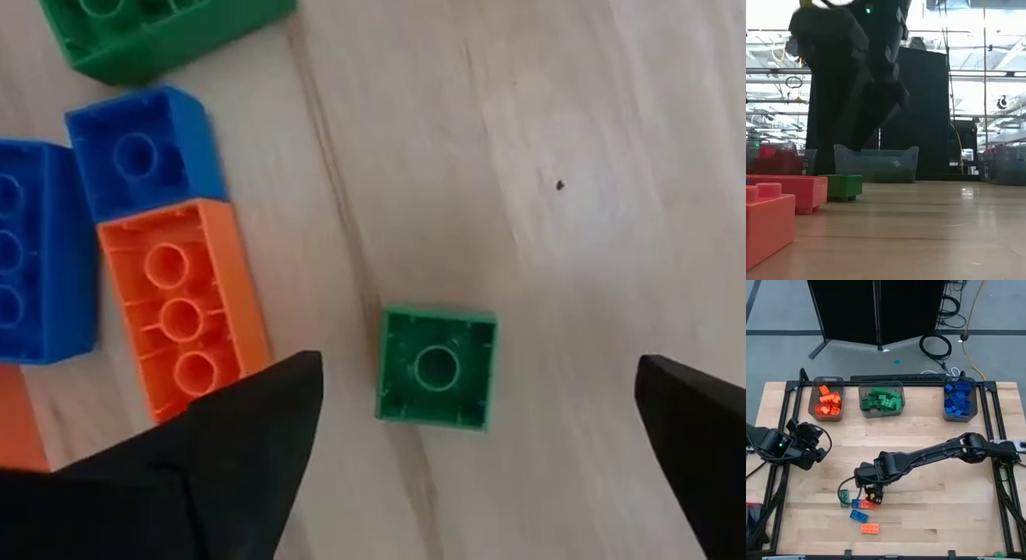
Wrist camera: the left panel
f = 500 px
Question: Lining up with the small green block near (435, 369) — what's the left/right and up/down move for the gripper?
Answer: 1.1 centimetres to the left and 1.9 centimetres down, roughly.

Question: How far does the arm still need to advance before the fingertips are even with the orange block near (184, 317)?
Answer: 3.8 centimetres along the approach axis.

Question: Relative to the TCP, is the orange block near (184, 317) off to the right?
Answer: nope

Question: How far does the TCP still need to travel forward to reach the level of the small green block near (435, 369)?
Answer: Roughly 3.1 centimetres.

